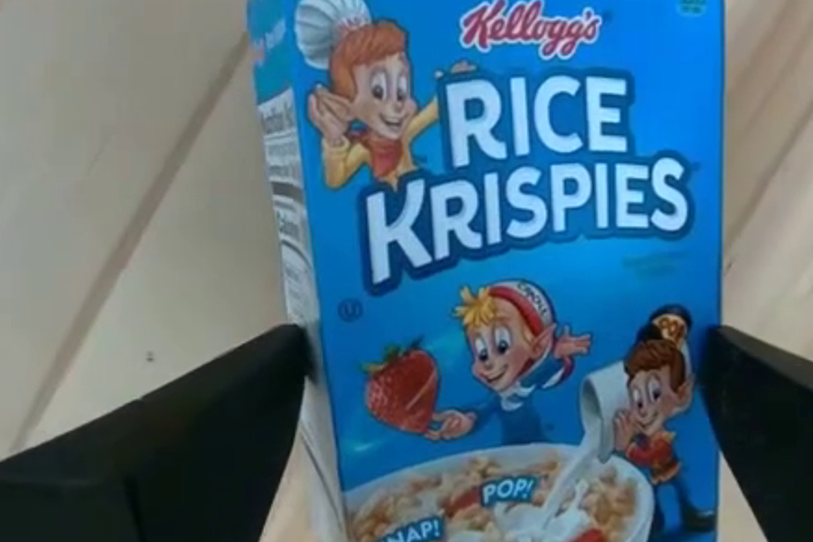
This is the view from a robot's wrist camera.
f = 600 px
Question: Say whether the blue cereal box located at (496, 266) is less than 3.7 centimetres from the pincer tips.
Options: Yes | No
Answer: Yes

